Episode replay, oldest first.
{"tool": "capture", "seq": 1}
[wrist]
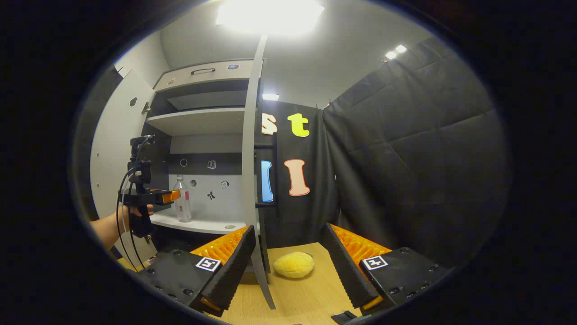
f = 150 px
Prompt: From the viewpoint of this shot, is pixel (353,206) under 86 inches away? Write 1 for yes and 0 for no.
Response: 1

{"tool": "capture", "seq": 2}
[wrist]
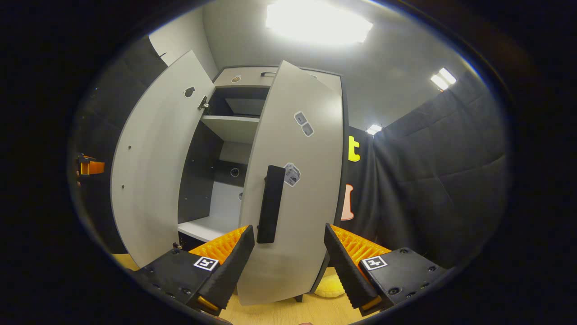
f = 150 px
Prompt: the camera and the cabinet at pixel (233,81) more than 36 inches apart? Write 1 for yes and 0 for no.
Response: 0

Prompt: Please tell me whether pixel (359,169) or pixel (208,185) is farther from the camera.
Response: Pixel (359,169)

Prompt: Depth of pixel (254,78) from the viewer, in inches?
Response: 17.2 inches

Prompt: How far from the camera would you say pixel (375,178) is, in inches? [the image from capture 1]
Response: 28.7 inches

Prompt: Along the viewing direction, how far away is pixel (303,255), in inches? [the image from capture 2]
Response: 10.7 inches

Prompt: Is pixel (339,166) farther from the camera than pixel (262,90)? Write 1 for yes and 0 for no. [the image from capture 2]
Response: 0

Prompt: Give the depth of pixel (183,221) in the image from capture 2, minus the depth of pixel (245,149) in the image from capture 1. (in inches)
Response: 8.4 inches

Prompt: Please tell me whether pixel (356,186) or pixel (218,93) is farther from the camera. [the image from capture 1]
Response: Pixel (356,186)

